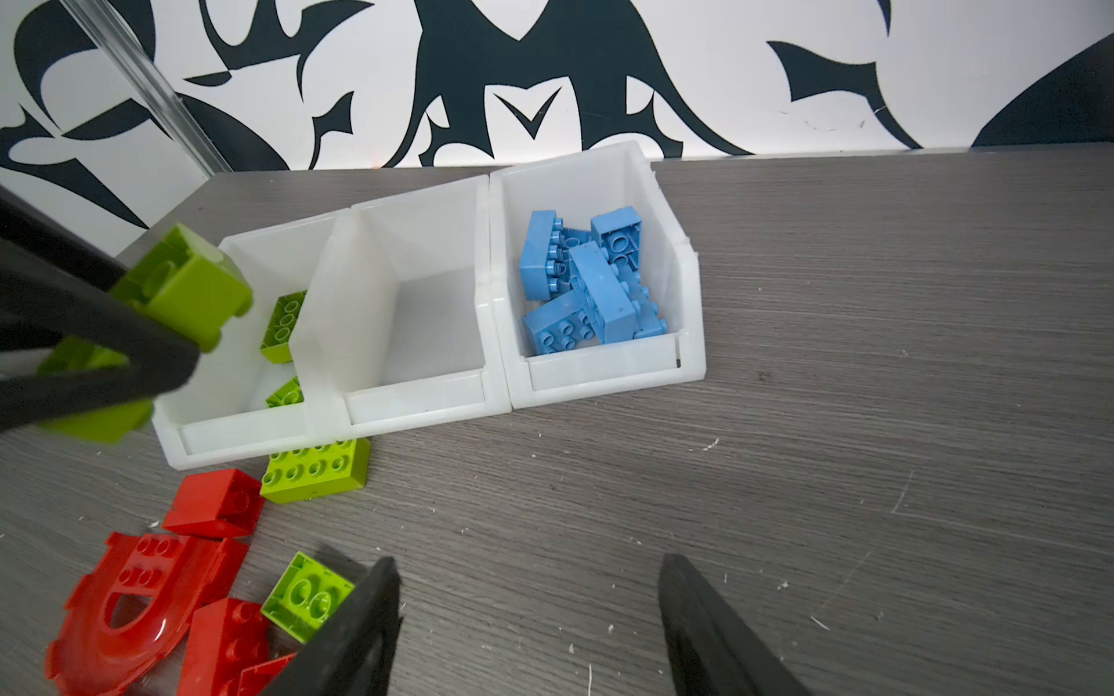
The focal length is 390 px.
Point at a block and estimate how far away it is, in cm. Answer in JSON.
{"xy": [326, 470], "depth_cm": 25.5}
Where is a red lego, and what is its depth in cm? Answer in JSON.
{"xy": [226, 646], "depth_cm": 19.6}
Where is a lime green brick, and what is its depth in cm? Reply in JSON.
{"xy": [311, 590], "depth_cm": 22.0}
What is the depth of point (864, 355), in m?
0.255
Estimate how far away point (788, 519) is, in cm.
20.8
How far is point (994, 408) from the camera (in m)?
0.222
